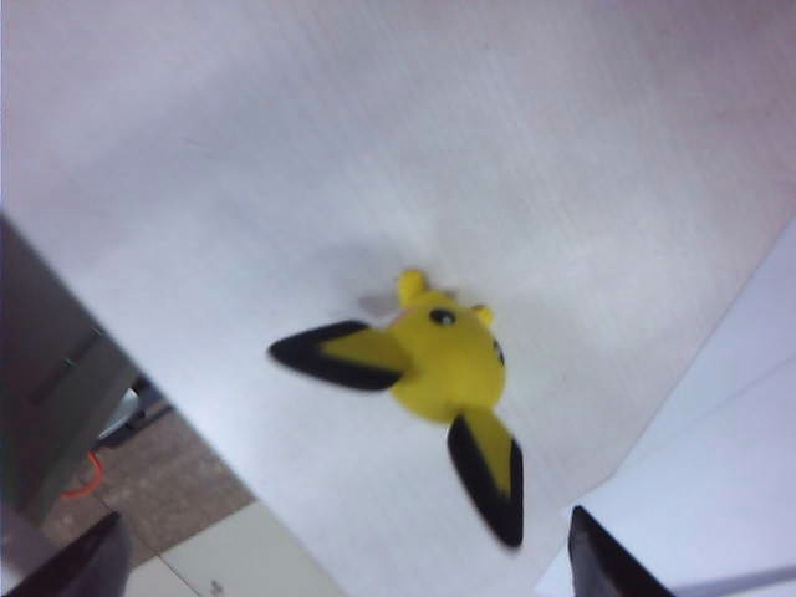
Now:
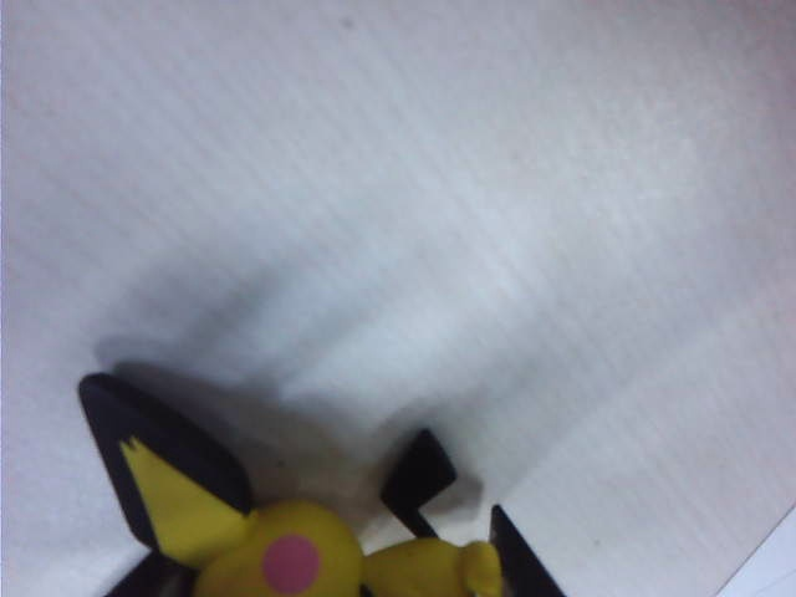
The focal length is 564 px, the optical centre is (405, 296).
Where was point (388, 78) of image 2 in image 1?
[499, 75]
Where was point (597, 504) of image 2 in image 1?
[568, 348]
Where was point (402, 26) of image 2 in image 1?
[510, 54]
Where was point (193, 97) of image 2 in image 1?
[414, 69]
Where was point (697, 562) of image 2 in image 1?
[625, 410]
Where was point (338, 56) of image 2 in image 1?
[480, 62]
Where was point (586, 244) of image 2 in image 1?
[578, 174]
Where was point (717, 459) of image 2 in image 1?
[639, 328]
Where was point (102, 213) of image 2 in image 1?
[356, 116]
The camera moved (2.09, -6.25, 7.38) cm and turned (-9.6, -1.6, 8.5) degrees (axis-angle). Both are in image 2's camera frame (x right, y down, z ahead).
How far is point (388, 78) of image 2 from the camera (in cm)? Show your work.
Match in image 1: (499, 75)
Lens distortion: small
Without the rotation = (499, 75) rotated by (9.6, 1.6, -8.5) degrees = (480, -58)
Parallax in y = -58 - 78 = -136 px
Pixels from centre = -58 - 296 = -354 px
Depth = (focal length * move down - pixels from centre * move ahead) / parallax = (564 * (-6.25) - (-354) * 7.38) / (-136) = (-3525 - (-2612.52)) / (-136) = -912.48 / (-136) = 6.7 cm
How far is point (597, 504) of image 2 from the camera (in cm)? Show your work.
Match in image 1: (568, 348)
Lens distortion: small
Without the rotation = (568, 348) rotated by (9.6, 1.6, -8.5) degrees = (584, 228)
Parallax in y = 228 - 504 = -276 px
Pixels from centre = 228 - 296 = -68 px
Depth = (focal length * move down - pixels from centre * move ahead) / parallax = (564 * (-6.25) - (-68) * 7.38) / (-276) = (-3525 - (-501.84)) / (-276) = -3023.16 / (-276) = 11.0 cm
